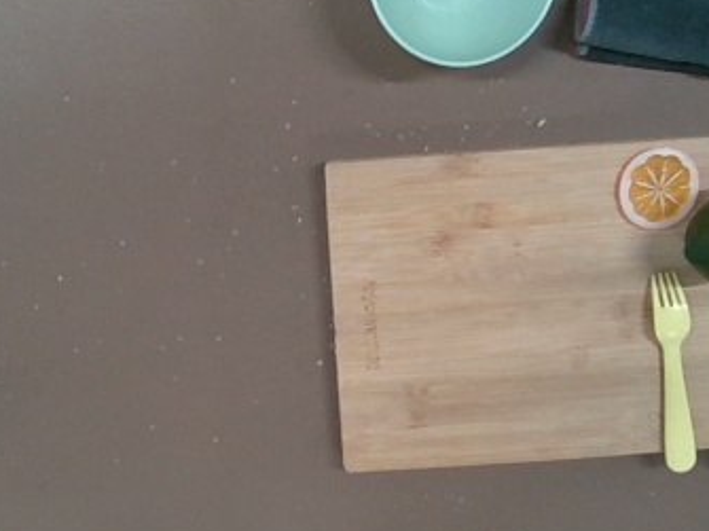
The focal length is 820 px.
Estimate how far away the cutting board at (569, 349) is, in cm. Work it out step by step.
Actual span ≈ 23.8 cm
Edge pixels: (556, 146), (577, 459)
Span in the image = sqrt((577 - 556)^2 + (459 - 146)^2) = 314 px
Distance from the camera = focal length * actual span / span in the image = 820 * 23.8 / 314 = 62.2 cm
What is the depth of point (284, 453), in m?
0.637
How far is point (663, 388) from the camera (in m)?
0.605
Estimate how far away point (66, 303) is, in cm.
61.2
